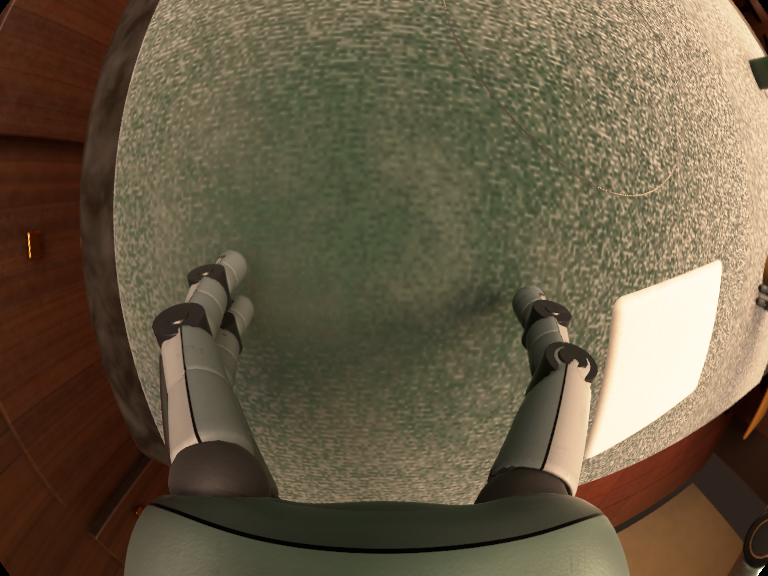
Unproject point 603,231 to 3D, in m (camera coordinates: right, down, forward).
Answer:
(0.146, -0.037, 0.147)

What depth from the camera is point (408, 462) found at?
0.616 feet

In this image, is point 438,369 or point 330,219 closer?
point 330,219

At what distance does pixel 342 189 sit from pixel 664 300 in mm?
263

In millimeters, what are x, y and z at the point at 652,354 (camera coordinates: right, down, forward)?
(238, 59, 167)

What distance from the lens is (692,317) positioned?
0.161m

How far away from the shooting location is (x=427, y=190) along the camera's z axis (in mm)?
141

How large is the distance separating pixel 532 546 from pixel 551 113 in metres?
0.193

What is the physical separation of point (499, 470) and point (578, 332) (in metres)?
0.158

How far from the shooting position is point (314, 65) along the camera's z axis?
0.398 ft

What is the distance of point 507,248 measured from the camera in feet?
0.490

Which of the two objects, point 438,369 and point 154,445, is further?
point 154,445

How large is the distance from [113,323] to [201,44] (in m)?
0.241

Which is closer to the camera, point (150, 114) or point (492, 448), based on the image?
point (150, 114)

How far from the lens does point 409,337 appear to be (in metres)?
0.161

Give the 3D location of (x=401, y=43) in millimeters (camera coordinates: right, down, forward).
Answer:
(10, -138, 119)

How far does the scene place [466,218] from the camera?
0.475ft

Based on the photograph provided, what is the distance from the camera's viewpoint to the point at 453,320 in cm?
15.9

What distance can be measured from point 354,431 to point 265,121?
7.96 inches

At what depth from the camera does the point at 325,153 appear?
13.5 centimetres

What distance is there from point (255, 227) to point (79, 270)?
134.8 cm
